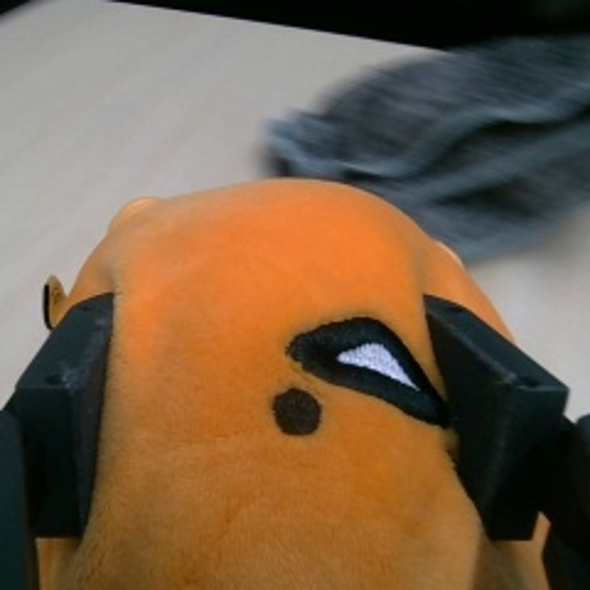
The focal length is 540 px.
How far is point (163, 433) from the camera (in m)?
0.077
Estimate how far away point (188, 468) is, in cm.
7.3
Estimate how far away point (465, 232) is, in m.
0.240
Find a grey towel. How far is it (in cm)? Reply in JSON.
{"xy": [497, 131], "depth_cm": 22.4}
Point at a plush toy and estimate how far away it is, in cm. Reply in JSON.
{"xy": [279, 485], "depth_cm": 7.1}
